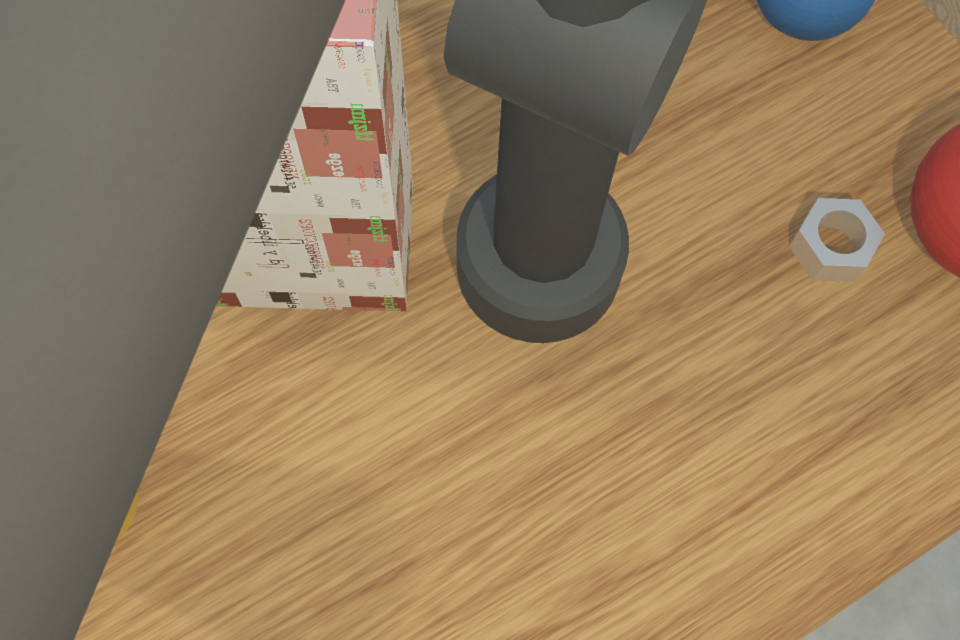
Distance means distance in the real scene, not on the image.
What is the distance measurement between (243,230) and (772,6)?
0.450 metres

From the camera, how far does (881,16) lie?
0.543 m

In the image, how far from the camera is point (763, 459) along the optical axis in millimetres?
463

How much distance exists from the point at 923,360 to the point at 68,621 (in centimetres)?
43.9

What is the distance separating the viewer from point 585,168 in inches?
14.36

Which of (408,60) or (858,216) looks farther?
(408,60)

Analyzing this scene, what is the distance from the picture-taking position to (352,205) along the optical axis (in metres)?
0.389

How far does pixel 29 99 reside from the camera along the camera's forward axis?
0.274 ft

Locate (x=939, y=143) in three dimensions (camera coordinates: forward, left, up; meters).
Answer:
(0.467, -0.192, 0.074)

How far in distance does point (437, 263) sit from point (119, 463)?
393mm

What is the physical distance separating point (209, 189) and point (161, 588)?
0.379 meters

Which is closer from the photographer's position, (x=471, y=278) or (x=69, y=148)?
(x=69, y=148)

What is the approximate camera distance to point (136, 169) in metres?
0.089

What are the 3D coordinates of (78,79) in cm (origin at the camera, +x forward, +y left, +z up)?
(8.4, 3.0, 1.8)

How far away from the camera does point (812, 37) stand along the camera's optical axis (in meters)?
0.514

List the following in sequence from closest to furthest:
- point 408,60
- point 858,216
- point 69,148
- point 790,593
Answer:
1. point 69,148
2. point 790,593
3. point 858,216
4. point 408,60

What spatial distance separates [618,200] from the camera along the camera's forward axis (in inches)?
19.87

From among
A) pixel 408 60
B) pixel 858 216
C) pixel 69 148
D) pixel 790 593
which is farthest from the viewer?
pixel 408 60

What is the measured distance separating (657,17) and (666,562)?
9.27 inches

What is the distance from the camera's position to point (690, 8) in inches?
11.78

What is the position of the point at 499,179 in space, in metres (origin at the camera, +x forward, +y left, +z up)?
(0.402, -0.007, 0.051)

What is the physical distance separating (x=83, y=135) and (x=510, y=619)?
1.245 feet
